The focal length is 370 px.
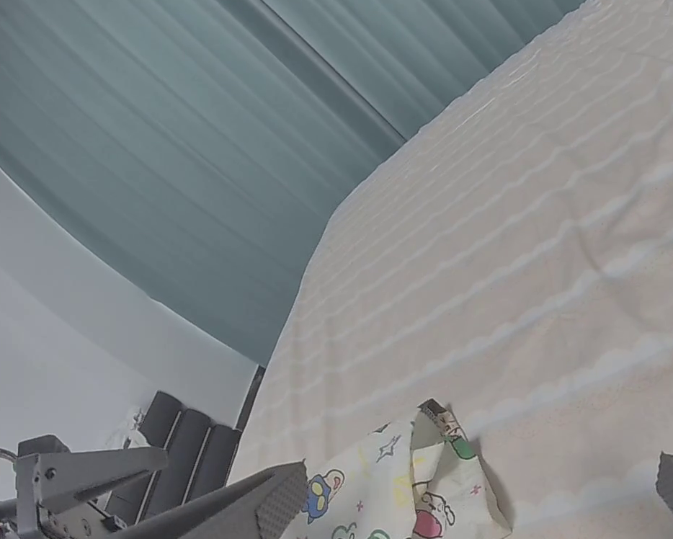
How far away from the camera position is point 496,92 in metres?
0.792

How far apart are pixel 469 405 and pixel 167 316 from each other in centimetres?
225.6

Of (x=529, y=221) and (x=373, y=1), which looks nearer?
(x=529, y=221)

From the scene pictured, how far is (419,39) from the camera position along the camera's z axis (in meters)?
1.203

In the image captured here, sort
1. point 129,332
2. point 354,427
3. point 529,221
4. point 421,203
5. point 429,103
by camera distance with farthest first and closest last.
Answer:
point 129,332 → point 429,103 → point 421,203 → point 354,427 → point 529,221

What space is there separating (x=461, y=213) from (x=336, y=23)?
1.101m

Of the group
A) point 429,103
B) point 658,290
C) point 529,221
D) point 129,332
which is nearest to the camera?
point 658,290

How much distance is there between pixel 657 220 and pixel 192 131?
1759 mm

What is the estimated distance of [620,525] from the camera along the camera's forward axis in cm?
12.7

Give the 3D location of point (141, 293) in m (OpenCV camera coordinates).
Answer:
(-1.150, 0.130, 2.207)

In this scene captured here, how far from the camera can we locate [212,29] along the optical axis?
4.440ft

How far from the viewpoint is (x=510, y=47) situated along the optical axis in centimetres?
112.3

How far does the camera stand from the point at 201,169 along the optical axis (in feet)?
5.674

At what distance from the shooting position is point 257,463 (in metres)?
0.591

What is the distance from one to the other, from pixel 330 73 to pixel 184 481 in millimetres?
1979

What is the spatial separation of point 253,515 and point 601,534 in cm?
18.1

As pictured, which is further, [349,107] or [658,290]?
[349,107]

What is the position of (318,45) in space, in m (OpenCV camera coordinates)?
(-0.110, -0.813, 1.303)

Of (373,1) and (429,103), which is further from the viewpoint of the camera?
(429,103)

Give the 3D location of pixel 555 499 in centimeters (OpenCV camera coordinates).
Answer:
(11.8, 13.7, 16.9)

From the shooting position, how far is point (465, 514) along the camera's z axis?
0.635 feet

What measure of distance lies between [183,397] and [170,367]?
0.576ft

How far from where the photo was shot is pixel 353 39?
1262 mm
